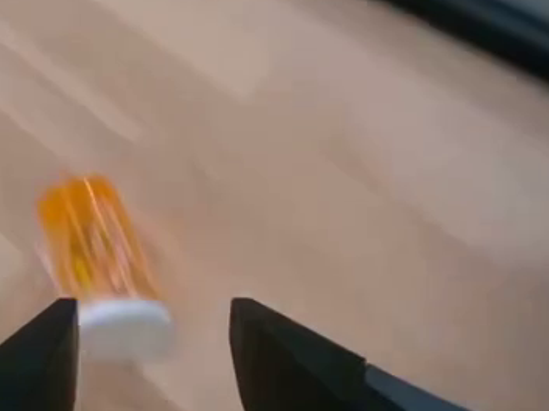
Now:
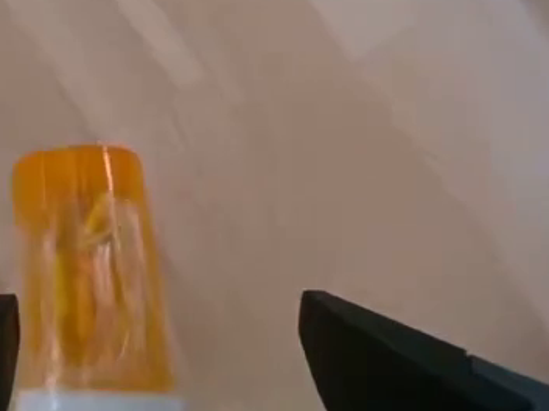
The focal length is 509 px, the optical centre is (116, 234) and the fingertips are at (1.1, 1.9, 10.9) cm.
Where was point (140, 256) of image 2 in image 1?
[120, 230]
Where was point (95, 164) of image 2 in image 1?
[81, 186]
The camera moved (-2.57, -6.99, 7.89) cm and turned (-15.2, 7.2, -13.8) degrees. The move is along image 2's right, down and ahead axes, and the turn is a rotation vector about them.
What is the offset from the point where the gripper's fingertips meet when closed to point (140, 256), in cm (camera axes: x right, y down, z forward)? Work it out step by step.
In image 1: (120, 230)
Lens distortion: small
Without the rotation = (120, 230) rotated by (15.2, -7.2, 13.8) degrees = (73, 85)
Shift in y = 85 - 256 = -171 px
Pixels from centre = 85 - 234 = -149 px
Depth = (focal length * move down - pixels from centre * move ahead) / shift = (509 * (-6.99) - (-149) * 7.89) / (-171) = (-3557.91 - (-1175.61)) / (-171) = -2382.3 / (-171) = 13.9 cm
Right of the camera = (x - centre x) * depth / focal length = (140 - 116) * 13.9 / 509 = 0.7 cm
Down from the camera = (y - centre y) * depth / focal length = (256 - 234) * 13.9 / 509 = 0.6 cm
Offset = (right, down, depth) - fingertips = (0.7, 0.6, 13.9) - (1.1, 1.9, 10.9) = (-0.4, -1.3, 3.0) cm
Would the fingertips close on that exact spot? no
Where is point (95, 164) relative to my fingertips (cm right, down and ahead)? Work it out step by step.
In image 1: (81, 186)
Lens distortion: small
Without the rotation = (81, 186) rotated by (15.2, -7.2, 13.8) degrees = (42, 26)
Shift in y = 26 - 164 = -138 px
Pixels from centre = 26 - 234 = -208 px
Depth = (focal length * move down - pixels from centre * move ahead) / shift = (509 * (-6.99) - (-208) * 7.89) / (-138) = (-3557.91 - (-1641.12)) / (-138) = -1916.79 / (-138) = 13.9 cm
Right of the camera = (x - centre x) * depth / focal length = (95 - 116) * 13.9 / 509 = -0.6 cm
Down from the camera = (y - centre y) * depth / focal length = (164 - 234) * 13.9 / 509 = -1.9 cm
Offset = (right, down, depth) - fingertips = (-0.6, -1.9, 13.9) - (1.1, 1.9, 10.9) = (-1.7, -3.8, 3.0) cm
Would the fingertips close on that exact spot? no
